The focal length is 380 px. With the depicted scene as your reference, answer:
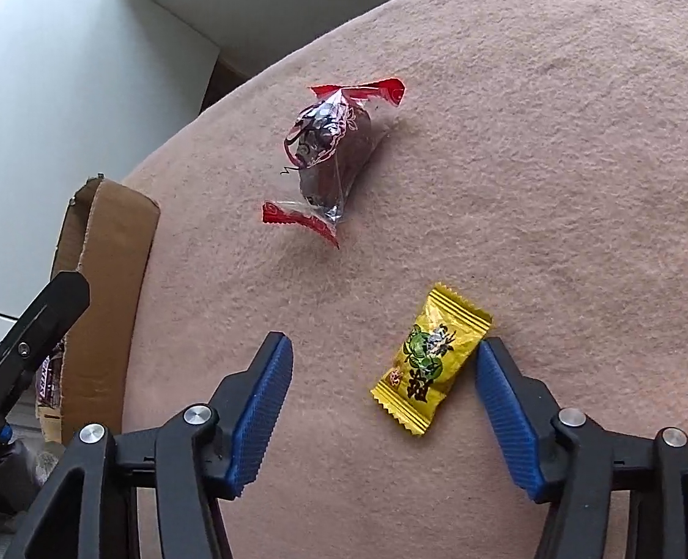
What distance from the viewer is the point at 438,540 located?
108 mm

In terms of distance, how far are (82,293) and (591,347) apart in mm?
181

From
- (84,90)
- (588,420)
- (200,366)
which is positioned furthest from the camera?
(84,90)

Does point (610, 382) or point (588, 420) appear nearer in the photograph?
point (588, 420)

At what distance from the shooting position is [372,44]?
184 mm

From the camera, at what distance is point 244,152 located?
233 millimetres

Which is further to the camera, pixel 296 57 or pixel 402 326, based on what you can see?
pixel 296 57

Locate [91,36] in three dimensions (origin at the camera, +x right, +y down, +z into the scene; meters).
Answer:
(-0.446, -0.391, 0.429)

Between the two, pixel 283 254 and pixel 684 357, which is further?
pixel 283 254

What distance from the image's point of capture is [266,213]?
7.15 inches

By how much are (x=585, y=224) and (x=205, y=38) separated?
2.679 ft

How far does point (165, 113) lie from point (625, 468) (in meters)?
0.718

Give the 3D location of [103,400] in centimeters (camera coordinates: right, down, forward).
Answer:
(-20.4, 10.5, 25.9)

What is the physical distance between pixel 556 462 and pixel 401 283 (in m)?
0.092

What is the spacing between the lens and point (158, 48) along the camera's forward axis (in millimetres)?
547

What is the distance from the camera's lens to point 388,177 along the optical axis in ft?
0.518

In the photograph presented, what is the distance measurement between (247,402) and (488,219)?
0.100m

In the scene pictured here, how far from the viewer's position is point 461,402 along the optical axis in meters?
0.118

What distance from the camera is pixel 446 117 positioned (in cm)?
14.6

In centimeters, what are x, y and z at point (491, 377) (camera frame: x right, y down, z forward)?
(4.1, 2.8, 9.9)

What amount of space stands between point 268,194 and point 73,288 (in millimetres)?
119

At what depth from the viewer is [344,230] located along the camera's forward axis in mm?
166

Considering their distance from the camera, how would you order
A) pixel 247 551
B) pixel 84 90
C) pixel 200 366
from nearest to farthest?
pixel 247 551 → pixel 200 366 → pixel 84 90
